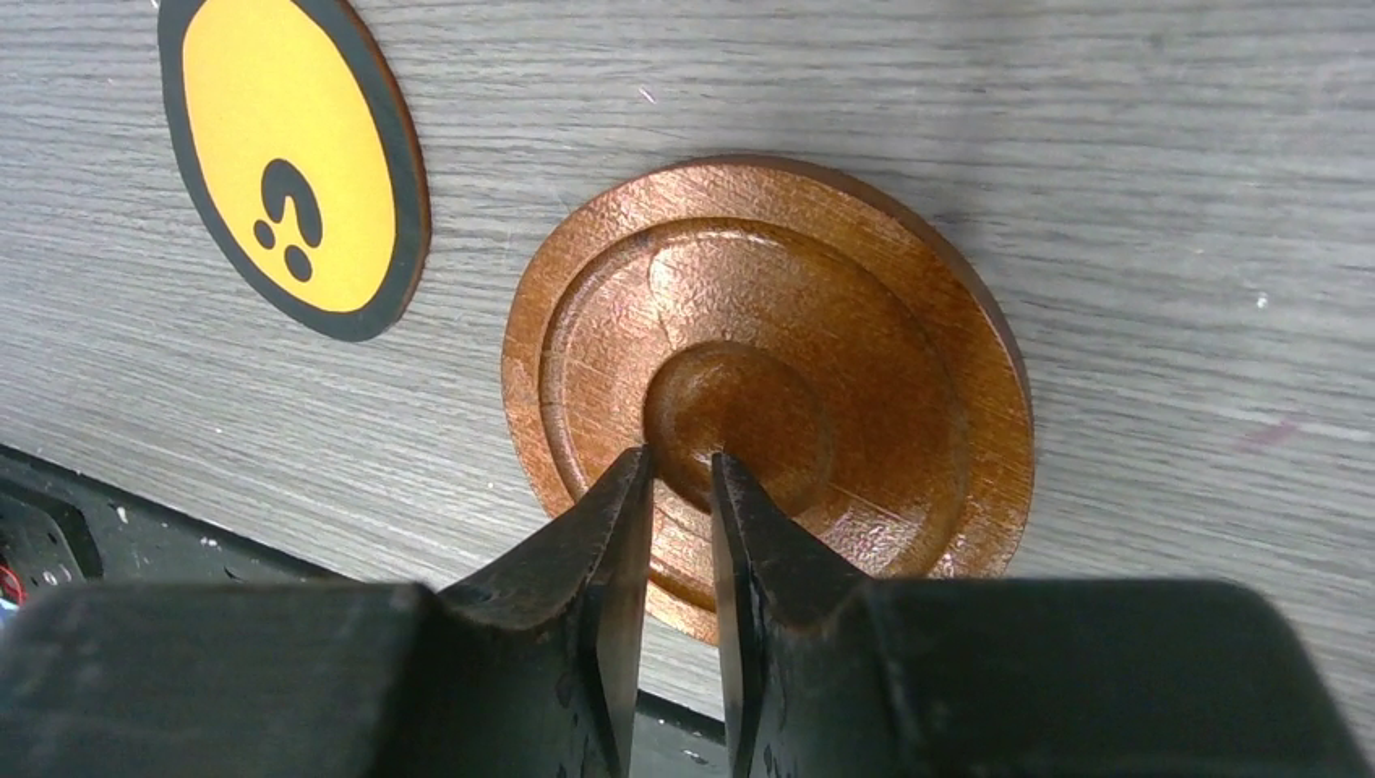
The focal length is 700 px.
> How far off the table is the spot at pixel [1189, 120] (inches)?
Around 0.0 inches
